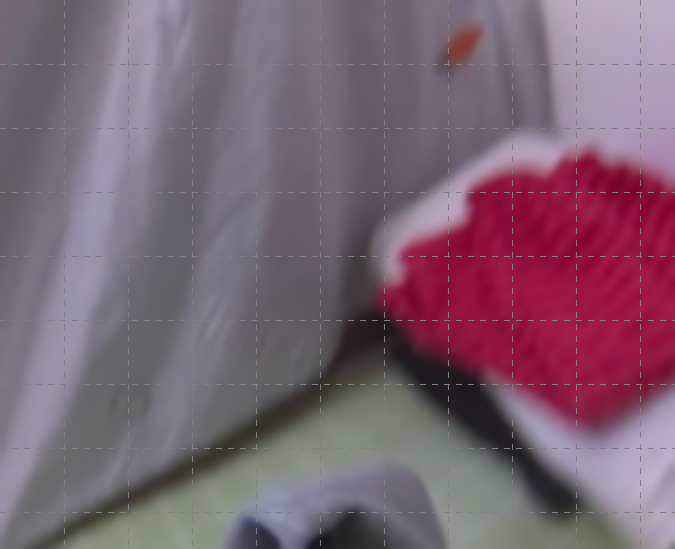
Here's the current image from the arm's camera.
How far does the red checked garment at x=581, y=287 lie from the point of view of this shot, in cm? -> Approximately 33.7 centimetres.
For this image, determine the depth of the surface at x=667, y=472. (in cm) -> Approximately 25.5 centimetres.
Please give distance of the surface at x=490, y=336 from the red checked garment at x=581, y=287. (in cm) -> Approximately 6.6 centimetres.
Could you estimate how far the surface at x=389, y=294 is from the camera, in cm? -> Approximately 40.6 centimetres.
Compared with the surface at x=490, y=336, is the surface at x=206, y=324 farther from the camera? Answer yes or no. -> Yes.
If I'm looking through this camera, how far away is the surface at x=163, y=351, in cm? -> Approximately 40.1 centimetres.
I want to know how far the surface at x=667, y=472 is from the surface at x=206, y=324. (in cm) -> Approximately 31.6 centimetres.
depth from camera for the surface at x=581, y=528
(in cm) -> Approximately 30.5 centimetres.
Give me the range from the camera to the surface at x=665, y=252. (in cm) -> Approximately 34.4 centimetres.
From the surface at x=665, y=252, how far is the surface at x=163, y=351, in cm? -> Approximately 35.5 centimetres.
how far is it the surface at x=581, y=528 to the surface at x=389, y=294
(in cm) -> Approximately 20.3 centimetres.
